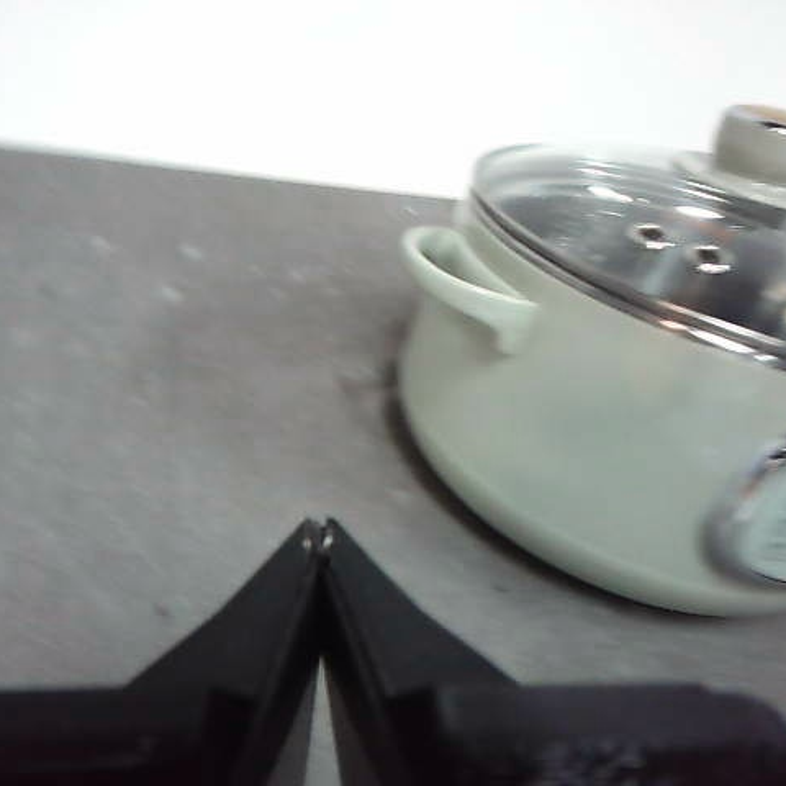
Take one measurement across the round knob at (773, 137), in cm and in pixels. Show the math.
Actual size ≈ 3.3 cm
Opposite edges: (763, 182), (780, 111)
Size in pixels = sqrt((780 - 763)^2 + (182 - 111)^2) = 73 px
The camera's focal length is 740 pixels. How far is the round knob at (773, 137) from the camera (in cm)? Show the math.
Depth = focal length * actual size / size in pixels = 740 * 3.3 / 73 = 33.5 cm
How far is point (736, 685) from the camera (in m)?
0.313
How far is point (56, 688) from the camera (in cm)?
25.4
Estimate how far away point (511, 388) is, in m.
0.311
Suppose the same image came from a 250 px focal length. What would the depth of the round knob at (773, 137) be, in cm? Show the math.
Depth = focal length * actual size / size in pixels = 250 * 3.3 / 73 = 11.3 cm
